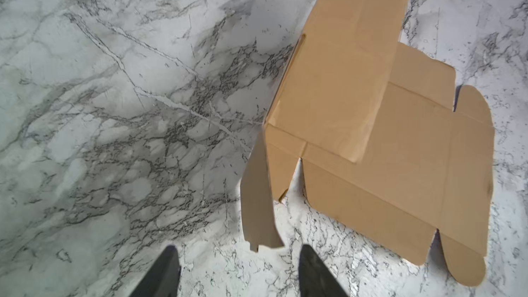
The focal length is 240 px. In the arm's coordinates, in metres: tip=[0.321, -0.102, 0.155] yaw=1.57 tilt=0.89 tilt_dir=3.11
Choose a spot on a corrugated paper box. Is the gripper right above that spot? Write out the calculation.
Corrugated paper box: pixel (397, 156)
Going straight down, the gripper lands at: (227, 247)
Offset right in the picture ≈ 0.192 m
Offset up in the picture ≈ 0.085 m
Picture right, in the arm's axes = (cos(yaw), sin(yaw)) = (cos(1.57), sin(1.57)) = (0.001, 1.000)
Picture up, in the arm's axes = (-sin(yaw), cos(yaw)) = (-1.000, 0.001)
Move = offset right * picture right + offset up * picture up = 0.192 * (0.001, 1.000) + 0.085 * (-1.000, 0.001) = (-0.085, 0.192) m
Goal = tip + move = (0.321, -0.102) + (-0.085, 0.192) = (0.236, 0.090) m
Length of the move = sqrt((-0.085)^2 + 0.192^2) = 0.210 m
Lined up (within 0.02 m)? 0.210 >= 0.02, so no
